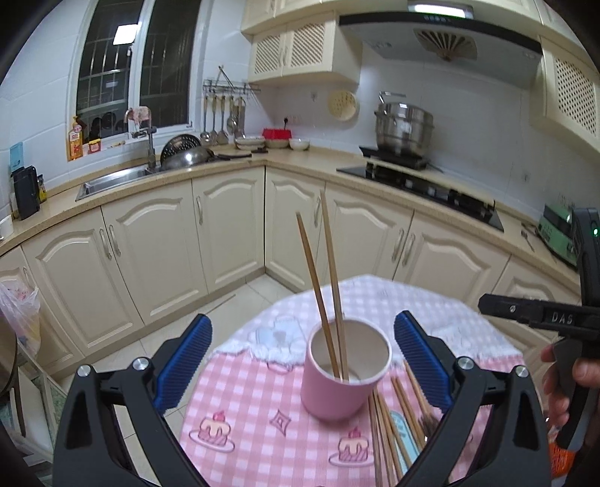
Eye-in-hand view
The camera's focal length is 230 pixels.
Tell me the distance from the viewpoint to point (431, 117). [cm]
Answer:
Roughly 81.2 cm.
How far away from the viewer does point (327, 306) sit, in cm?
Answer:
Roughly 39.2 cm.
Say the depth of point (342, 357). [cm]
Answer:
Roughly 21.4 cm.
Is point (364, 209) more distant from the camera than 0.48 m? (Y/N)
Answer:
Y.
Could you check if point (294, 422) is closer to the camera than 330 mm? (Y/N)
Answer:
Y.
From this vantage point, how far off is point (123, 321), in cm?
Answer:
Roughly 85.5 cm.
